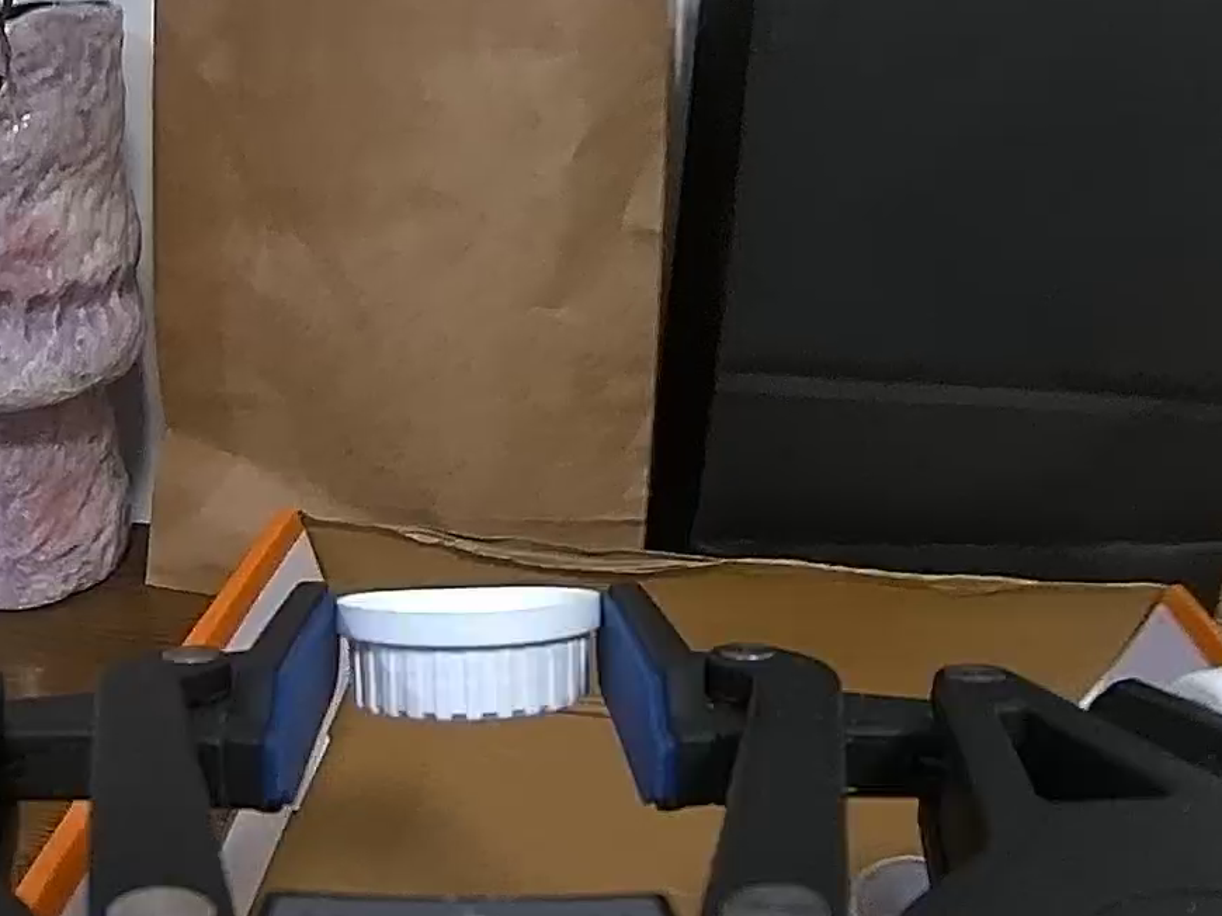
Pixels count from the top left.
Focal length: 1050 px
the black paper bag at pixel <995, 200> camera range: 33 centimetres
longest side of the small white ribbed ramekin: 3 centimetres
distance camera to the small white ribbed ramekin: 13 centimetres
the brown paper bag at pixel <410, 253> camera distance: 39 centimetres
